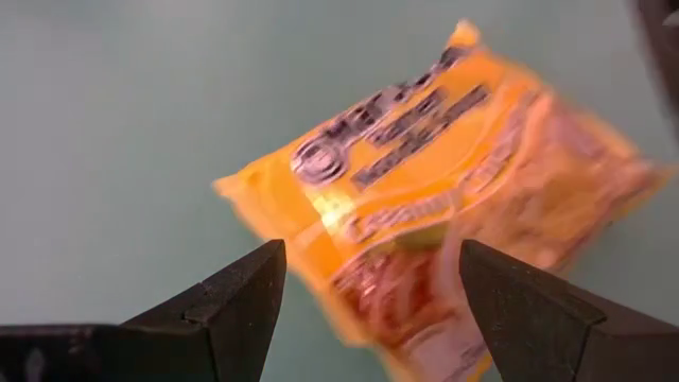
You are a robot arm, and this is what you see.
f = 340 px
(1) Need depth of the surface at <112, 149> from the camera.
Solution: Approximately 18 cm
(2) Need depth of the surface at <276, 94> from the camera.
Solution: Approximately 20 cm
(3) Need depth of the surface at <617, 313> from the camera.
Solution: Approximately 6 cm
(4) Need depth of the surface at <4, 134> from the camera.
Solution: Approximately 19 cm
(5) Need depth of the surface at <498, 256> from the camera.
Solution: Approximately 9 cm
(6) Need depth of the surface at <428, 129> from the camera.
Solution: Approximately 13 cm
